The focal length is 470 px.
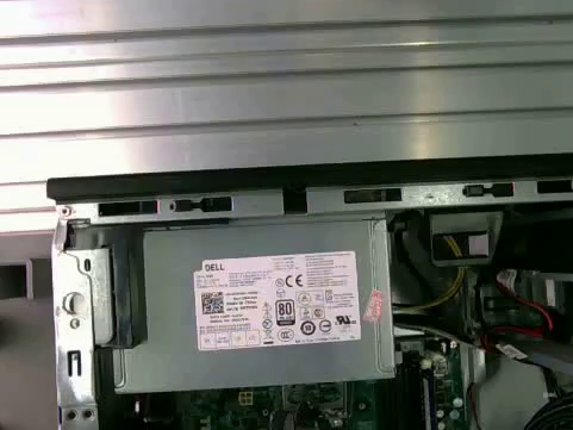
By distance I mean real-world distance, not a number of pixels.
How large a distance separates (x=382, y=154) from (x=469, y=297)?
0.13 metres

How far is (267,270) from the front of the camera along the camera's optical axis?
22.2 cm

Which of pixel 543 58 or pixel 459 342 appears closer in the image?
pixel 459 342

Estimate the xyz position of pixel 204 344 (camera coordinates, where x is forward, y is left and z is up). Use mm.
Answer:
(217, 39, -61)

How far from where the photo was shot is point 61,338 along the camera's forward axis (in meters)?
0.20

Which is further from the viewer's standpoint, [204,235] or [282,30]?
[282,30]

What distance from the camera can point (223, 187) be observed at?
21.3 cm

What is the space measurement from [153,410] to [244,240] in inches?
5.58

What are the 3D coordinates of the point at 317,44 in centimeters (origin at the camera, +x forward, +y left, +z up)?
(40.1, -2.5, 14.0)

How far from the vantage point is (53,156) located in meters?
0.38

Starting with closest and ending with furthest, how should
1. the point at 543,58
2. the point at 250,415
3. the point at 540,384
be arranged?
the point at 250,415 < the point at 540,384 < the point at 543,58

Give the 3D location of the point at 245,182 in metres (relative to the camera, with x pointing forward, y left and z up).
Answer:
(0.214, 0.018, 0.014)

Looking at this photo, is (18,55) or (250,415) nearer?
(250,415)

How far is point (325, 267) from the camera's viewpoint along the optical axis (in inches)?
8.83

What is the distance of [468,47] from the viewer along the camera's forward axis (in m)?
0.41

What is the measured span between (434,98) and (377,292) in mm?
236

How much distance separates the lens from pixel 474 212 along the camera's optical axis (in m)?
0.23

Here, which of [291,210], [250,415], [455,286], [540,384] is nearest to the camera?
[291,210]

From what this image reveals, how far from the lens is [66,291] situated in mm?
203

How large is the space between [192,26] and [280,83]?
0.09 m

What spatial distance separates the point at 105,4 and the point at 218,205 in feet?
0.90

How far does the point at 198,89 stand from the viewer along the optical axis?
39.1 cm

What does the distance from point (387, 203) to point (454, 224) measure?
0.04 m
